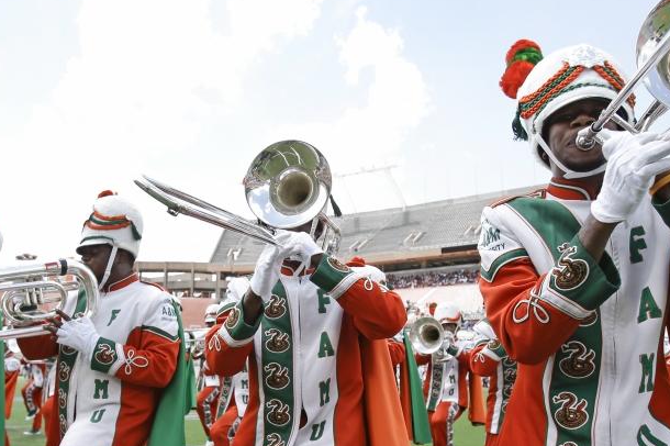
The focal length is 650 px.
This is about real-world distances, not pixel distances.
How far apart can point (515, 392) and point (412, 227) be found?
53152mm

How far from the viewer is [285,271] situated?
310 centimetres

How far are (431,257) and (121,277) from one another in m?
45.3

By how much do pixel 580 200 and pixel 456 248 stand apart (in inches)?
1810

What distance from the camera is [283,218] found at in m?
3.03

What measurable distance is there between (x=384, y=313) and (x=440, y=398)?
5.32 metres

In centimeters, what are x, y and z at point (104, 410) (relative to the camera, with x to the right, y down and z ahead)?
(-124, 101, 336)

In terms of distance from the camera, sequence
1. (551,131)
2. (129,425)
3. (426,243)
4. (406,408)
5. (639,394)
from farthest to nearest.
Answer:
(426,243), (406,408), (129,425), (551,131), (639,394)

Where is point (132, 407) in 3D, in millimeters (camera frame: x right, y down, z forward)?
(-1113, 1009, 3429)

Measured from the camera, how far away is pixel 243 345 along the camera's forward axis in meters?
2.99

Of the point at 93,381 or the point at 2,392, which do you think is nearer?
the point at 93,381

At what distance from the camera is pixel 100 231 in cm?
381

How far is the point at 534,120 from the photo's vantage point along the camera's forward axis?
2.31 meters

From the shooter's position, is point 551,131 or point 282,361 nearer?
point 551,131

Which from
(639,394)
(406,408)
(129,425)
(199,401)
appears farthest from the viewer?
(199,401)

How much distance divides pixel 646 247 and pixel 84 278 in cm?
278

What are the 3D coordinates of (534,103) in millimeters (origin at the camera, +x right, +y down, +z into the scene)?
(665, -389, 2308)

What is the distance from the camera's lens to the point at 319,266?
2.65 metres

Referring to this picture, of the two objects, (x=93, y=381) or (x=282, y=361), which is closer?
(x=282, y=361)

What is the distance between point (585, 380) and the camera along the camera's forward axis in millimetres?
1901

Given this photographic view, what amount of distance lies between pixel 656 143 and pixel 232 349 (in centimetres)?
202

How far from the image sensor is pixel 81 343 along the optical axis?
3308 millimetres

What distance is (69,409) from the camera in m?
3.47
